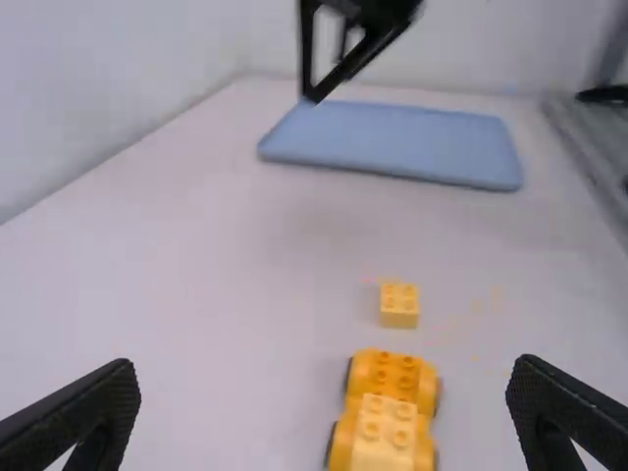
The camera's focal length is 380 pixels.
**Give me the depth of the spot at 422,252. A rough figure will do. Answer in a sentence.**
From the lens, the spot at 422,252 is about 40 cm away.

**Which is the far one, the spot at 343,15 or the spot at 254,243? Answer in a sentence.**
Of the spot at 343,15 and the spot at 254,243, the camera is farther from the spot at 254,243.

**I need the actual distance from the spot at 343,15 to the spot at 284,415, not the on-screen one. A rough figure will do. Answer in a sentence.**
Going straight from the spot at 343,15 to the spot at 284,415 covers 26 cm.

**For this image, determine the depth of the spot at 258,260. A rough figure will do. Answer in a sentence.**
In this image, the depth of the spot at 258,260 is roughly 38 cm.

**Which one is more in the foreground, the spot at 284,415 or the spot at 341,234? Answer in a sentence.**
Weighing the spot at 284,415 against the spot at 341,234 for camera distance, the nearer is the spot at 284,415.

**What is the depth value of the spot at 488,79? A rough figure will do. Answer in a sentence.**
The spot at 488,79 lies at roughly 83 cm from the camera.

